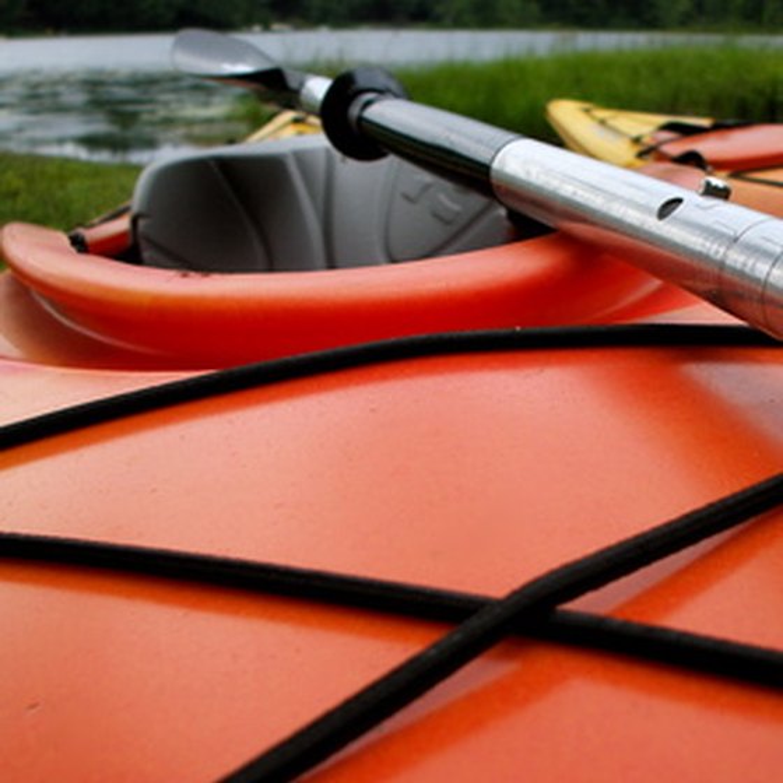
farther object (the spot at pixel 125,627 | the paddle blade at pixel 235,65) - The paddle blade at pixel 235,65
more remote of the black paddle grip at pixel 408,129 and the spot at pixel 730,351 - The black paddle grip at pixel 408,129
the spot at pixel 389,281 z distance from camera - 116 centimeters
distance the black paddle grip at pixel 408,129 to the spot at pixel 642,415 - 42 centimeters
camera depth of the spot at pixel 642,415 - 106 centimeters
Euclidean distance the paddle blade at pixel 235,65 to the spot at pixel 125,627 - 102 centimeters
